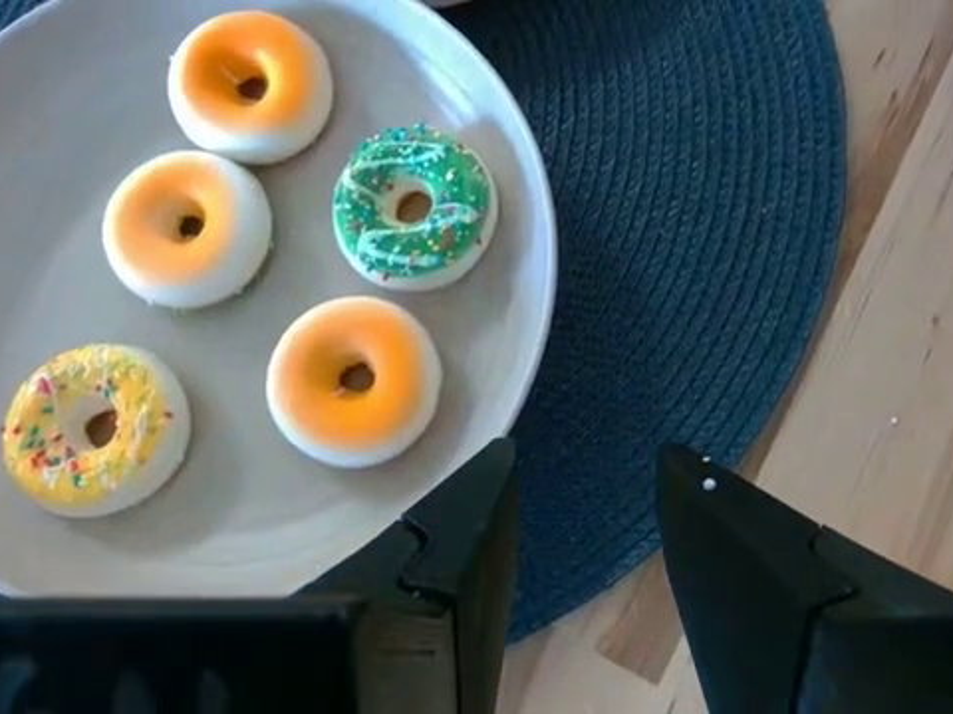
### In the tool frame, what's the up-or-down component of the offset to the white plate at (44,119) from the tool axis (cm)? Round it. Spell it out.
up by six centimetres

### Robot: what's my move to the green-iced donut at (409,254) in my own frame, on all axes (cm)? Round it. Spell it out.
left by five centimetres, then up by two centimetres, then forward by nine centimetres

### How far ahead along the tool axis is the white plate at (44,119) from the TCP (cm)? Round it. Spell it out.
twelve centimetres

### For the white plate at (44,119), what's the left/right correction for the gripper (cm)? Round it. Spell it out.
left by seventeen centimetres

